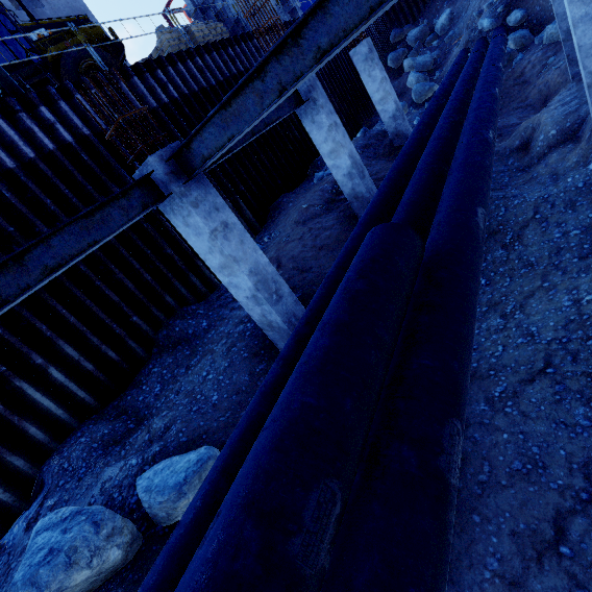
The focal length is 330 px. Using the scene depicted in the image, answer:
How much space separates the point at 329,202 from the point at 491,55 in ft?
25.3

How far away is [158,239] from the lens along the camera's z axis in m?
9.09

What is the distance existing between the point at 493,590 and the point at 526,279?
184 inches

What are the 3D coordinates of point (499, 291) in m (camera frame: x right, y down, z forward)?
(3.66, -0.08, 6.08)

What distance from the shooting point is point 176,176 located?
4.69 meters

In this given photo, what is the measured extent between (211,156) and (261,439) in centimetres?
370

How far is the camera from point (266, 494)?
5.82 ft

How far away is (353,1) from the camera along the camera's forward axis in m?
2.81

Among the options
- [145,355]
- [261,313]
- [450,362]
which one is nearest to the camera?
[450,362]

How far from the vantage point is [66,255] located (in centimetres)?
373

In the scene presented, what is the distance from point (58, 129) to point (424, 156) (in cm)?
840

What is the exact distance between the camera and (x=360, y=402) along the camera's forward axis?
224 centimetres

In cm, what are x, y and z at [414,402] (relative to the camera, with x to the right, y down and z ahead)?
(88, 80, 250)

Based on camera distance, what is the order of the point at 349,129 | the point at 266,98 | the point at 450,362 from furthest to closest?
the point at 349,129, the point at 266,98, the point at 450,362

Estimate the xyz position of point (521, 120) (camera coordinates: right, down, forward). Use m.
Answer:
(7.49, -5.83, 11.35)

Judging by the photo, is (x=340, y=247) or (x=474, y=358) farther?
(x=340, y=247)

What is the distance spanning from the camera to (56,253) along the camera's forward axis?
144 inches

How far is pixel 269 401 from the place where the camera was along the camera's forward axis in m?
3.60

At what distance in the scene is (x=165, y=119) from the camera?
396 inches

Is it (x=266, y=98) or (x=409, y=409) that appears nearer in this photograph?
(x=409, y=409)

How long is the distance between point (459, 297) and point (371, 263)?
0.95 metres

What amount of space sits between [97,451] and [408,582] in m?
6.43
